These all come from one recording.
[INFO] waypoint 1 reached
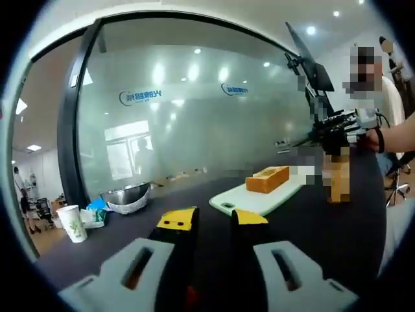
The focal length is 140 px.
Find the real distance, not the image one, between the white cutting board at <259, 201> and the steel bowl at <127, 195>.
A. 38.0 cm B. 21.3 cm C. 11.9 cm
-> A
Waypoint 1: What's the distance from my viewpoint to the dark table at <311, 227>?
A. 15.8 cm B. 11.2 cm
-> B
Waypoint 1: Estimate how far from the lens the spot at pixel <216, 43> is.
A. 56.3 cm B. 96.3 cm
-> B
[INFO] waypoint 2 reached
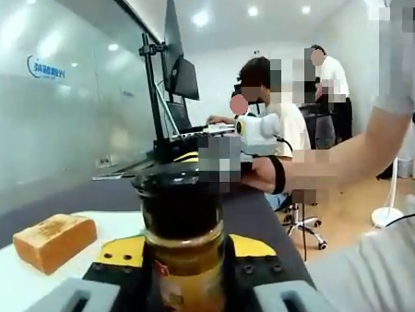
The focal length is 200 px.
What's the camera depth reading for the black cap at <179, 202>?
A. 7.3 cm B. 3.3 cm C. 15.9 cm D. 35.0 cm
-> A
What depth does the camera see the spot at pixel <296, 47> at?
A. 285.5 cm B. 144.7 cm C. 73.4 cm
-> A
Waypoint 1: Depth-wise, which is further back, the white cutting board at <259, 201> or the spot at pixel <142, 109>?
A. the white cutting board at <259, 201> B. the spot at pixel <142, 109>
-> B
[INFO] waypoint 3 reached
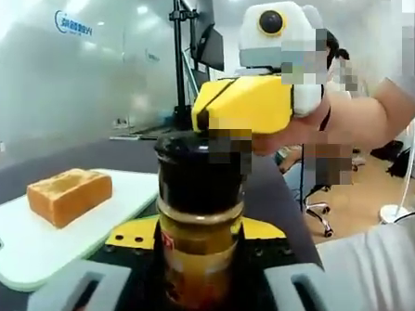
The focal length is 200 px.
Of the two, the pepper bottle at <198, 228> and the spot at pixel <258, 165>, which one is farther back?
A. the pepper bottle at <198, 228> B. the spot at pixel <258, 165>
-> B
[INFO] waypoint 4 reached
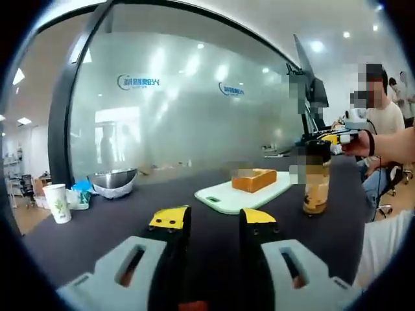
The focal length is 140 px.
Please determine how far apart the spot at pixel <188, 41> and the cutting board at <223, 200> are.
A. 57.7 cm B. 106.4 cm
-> B
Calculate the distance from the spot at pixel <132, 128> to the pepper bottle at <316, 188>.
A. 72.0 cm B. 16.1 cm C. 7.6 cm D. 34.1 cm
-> A
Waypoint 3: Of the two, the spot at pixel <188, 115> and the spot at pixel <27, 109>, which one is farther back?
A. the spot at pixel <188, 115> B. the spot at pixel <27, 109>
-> A
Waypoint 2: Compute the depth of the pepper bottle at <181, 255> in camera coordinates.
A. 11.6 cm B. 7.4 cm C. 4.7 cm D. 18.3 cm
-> B
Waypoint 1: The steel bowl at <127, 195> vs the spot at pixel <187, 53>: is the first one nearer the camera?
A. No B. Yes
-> B
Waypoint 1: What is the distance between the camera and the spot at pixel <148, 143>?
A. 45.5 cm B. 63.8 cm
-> B
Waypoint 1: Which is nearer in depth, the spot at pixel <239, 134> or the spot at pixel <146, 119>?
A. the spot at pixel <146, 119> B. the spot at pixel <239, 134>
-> A
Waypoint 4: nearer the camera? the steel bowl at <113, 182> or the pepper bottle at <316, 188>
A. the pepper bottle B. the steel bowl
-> A
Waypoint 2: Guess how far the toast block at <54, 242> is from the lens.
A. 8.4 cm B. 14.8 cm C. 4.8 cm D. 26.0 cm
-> B
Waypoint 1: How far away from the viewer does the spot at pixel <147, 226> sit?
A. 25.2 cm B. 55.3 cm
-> A
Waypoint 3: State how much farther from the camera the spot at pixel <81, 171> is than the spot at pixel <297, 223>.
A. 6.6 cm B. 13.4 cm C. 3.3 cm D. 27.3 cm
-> A
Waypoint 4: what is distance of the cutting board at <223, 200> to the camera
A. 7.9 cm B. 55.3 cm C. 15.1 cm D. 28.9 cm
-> D
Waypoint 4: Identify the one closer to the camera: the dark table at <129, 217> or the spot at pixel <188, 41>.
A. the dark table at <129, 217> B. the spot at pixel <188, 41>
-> A
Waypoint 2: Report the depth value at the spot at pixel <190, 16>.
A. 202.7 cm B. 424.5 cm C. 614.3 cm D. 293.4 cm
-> A
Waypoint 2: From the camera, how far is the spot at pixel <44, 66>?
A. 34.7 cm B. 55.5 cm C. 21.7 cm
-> B
